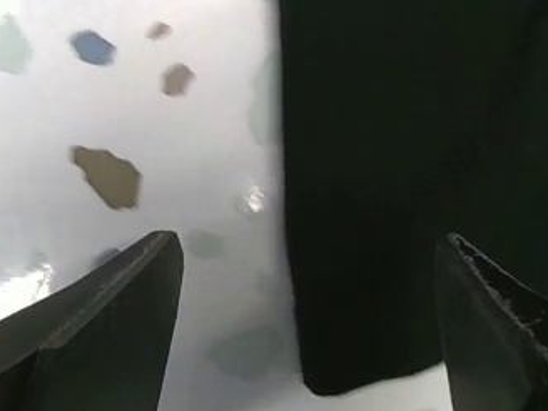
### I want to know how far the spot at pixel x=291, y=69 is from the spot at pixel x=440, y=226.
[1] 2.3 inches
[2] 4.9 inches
[1] 2.3 inches

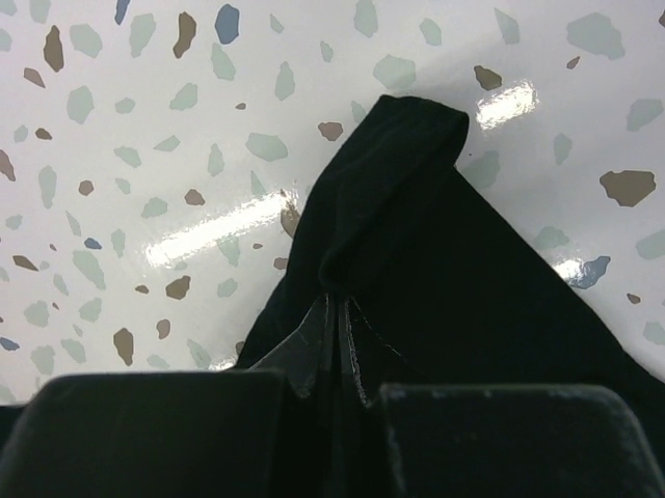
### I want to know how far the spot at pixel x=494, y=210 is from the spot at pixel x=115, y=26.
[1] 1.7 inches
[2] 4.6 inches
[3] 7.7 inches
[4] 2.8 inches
[3] 7.7 inches

